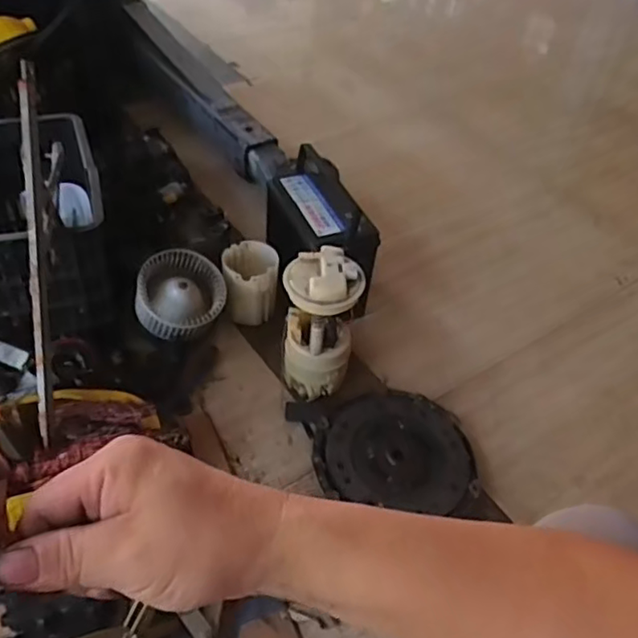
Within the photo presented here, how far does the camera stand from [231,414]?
39.78 inches

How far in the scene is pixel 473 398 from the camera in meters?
1.071

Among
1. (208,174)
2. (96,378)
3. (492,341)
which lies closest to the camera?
(96,378)

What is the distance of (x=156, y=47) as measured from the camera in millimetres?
1652

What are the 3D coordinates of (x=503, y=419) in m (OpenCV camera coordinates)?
(0.321, 0.175, 1.074)

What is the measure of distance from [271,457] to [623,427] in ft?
2.006

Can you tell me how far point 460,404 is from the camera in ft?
3.431

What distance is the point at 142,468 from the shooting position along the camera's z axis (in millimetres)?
271

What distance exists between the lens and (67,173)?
112.7 centimetres

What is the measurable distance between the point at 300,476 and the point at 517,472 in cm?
35.5

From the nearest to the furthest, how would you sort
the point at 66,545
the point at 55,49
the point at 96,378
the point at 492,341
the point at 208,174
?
1. the point at 66,545
2. the point at 96,378
3. the point at 492,341
4. the point at 55,49
5. the point at 208,174

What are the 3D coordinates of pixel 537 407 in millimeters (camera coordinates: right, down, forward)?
(390, 159, 1103)

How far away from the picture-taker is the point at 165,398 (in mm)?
998

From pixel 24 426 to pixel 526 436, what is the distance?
788 millimetres

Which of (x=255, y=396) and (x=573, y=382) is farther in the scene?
(x=573, y=382)

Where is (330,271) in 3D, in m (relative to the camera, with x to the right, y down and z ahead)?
(0.017, -0.070, 0.919)

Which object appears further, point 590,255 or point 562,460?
point 590,255

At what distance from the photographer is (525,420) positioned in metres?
1.077

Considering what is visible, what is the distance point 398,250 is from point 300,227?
31.5 centimetres

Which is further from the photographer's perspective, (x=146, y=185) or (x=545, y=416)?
(x=146, y=185)

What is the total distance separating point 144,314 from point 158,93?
90.5 centimetres

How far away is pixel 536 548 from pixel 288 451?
0.698m

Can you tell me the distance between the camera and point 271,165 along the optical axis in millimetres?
1414
